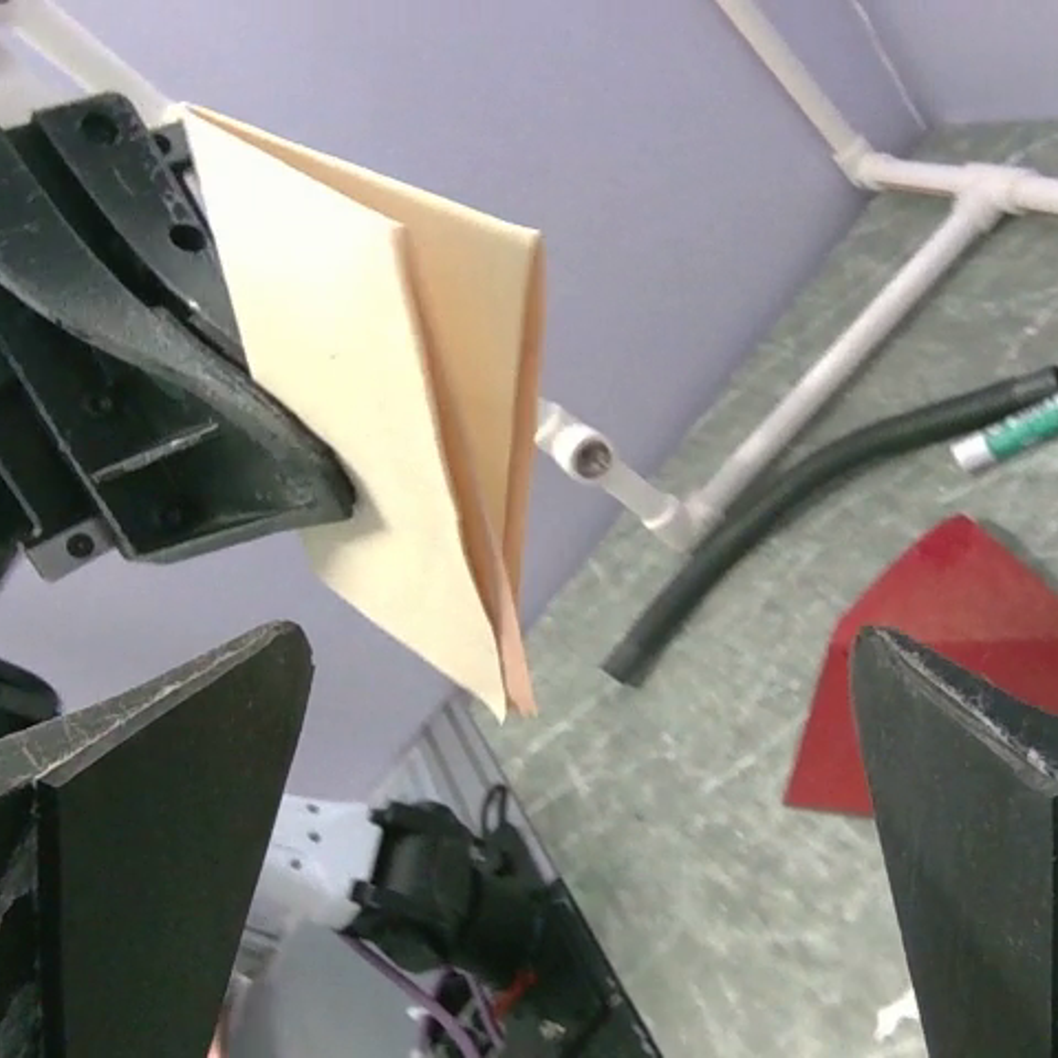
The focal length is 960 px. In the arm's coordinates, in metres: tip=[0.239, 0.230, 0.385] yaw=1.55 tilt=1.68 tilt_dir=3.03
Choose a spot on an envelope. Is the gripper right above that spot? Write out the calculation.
Envelope: at (382, 281)
Spot straight below the gripper: right of the picture
Offset right in the picture ≈ 0.016 m (measured parallel to the ground, though from here the point appears left of the landing spot)
Offset up in the picture ≈ 0.017 m
Picture right, in the arm's axes = (cos(yaw), sin(yaw)) = (cos(1.55), sin(1.55)) = (0.021, 1.000)
Picture up, in the arm's axes = (-sin(yaw), cos(yaw)) = (-1.000, 0.021)
Move = offset right * picture right + offset up * picture up = 0.016 * (0.021, 1.000) + 0.017 * (-1.000, 0.021) = (-0.017, 0.016) m
Goal = tip + move = (0.239, 0.230) + (-0.017, 0.016) = (0.222, 0.246) m
Distance to move = sqrt((-0.017)^2 + 0.016^2) = 0.023 m
Lined up (within 0.02 m)? 0.023 >= 0.02, so no
